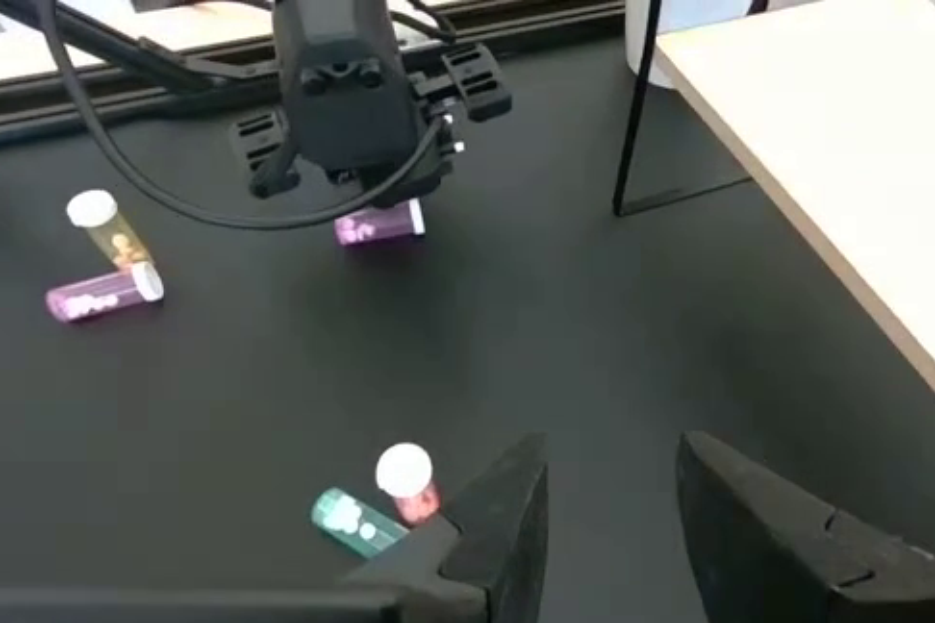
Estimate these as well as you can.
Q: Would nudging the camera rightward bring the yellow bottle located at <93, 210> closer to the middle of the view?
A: No.
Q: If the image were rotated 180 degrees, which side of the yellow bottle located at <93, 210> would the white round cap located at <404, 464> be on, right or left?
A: Left.
